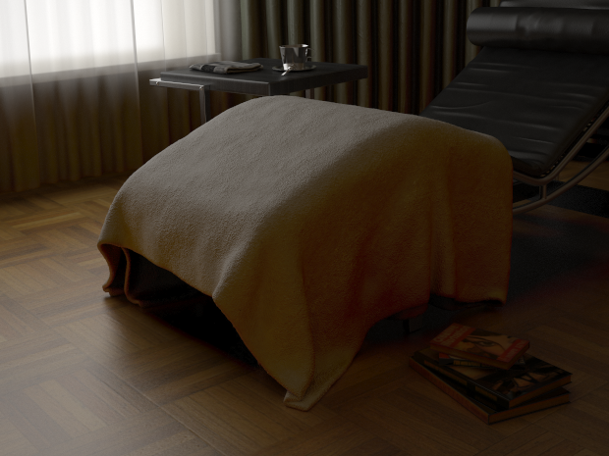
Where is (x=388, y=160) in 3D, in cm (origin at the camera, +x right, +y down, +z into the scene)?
(19, -15, 195)

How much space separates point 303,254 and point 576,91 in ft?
3.89

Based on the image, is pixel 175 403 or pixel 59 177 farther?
pixel 59 177

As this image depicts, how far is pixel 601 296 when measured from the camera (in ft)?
7.64

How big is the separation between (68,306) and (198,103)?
1.69 meters

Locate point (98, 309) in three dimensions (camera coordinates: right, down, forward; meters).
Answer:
(-0.54, 0.22, 2.28)

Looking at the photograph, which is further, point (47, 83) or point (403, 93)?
point (403, 93)

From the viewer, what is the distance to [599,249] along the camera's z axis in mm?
2683

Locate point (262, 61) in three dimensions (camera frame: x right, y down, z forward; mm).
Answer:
(-154, -616, 3166)

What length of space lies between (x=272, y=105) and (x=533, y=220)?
114 cm

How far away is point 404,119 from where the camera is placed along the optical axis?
6.65ft

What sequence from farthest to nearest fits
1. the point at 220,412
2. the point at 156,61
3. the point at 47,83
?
the point at 156,61
the point at 47,83
the point at 220,412

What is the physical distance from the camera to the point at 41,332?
214 cm

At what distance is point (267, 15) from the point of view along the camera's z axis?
3.74 metres

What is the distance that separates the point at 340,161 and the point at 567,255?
1.04 meters

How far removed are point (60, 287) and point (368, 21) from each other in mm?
1904

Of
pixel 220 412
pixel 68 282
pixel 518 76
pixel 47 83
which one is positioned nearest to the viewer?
pixel 220 412

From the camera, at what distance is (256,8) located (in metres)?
3.75

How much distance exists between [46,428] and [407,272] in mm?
865

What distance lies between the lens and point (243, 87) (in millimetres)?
2689

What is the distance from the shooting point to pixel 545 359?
1984 millimetres

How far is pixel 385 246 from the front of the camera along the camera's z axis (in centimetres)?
200

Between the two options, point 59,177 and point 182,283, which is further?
point 59,177
